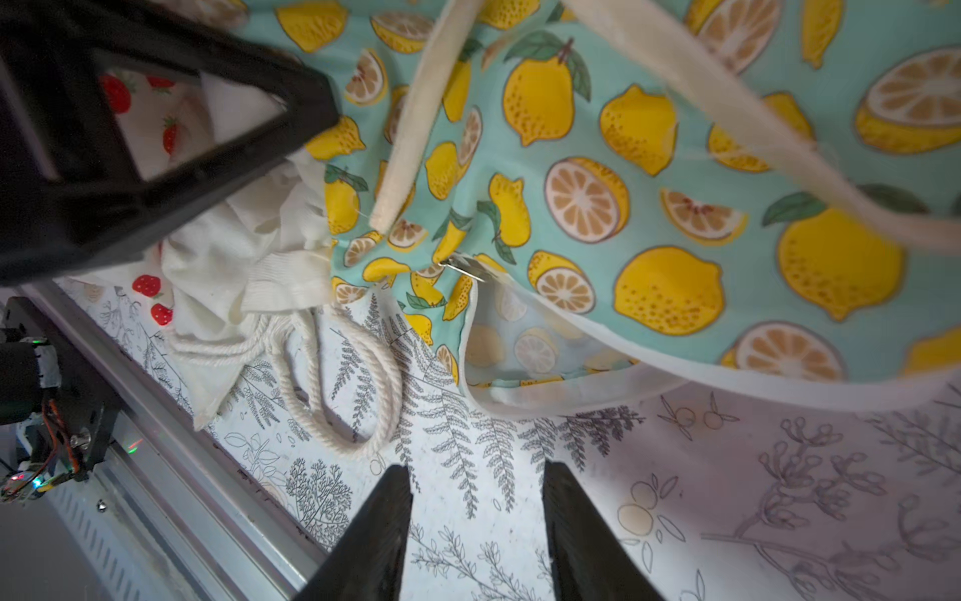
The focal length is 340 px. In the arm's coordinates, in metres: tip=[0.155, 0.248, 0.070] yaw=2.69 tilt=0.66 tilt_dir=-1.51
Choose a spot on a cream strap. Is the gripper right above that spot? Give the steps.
Cream strap: at (648, 38)
Going straight down, the gripper lands at: (524, 433)
Gap right in the picture ~ 0.046 m
Gap up in the picture ~ 0.108 m
Picture right, in the arm's axes = (cos(yaw), sin(yaw)) = (cos(2.69), sin(2.69)) = (-0.900, 0.436)
Picture up, in the arm's axes = (-sin(yaw), cos(yaw)) = (-0.436, -0.900)
Move = gap right * picture right + gap up * picture up = 0.046 * (-0.900, 0.436) + 0.108 * (-0.436, -0.900) = (-0.088, -0.077) m
Goal = tip + move = (0.155, 0.248) + (-0.088, -0.077) = (0.067, 0.171) m
Distance to move = sqrt((-0.088)**2 + (-0.077)**2) = 0.117 m
Lined up (within 0.02 m)? 0.117 >= 0.02, so no
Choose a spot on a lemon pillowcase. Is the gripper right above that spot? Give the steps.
Lemon pillowcase: at (582, 182)
Going straight down, the gripper lands at: (524, 433)
Gap right in the picture ~ 0.030 m
Gap up in the picture ~ 0.077 m
Picture right, in the arm's axes = (cos(yaw), sin(yaw)) = (cos(2.69), sin(2.69)) = (-0.900, 0.436)
Picture up, in the arm's axes = (-sin(yaw), cos(yaw)) = (-0.436, -0.900)
Move = gap right * picture right + gap up * picture up = 0.030 * (-0.900, 0.436) + 0.077 * (-0.436, -0.900) = (-0.061, -0.056) m
Goal = tip + move = (0.155, 0.248) + (-0.061, -0.056) = (0.094, 0.192) m
Distance to move = sqrt((-0.061)**2 + (-0.056)**2) = 0.083 m
Lined up (within 0.02 m)? 0.083 >= 0.02, so no
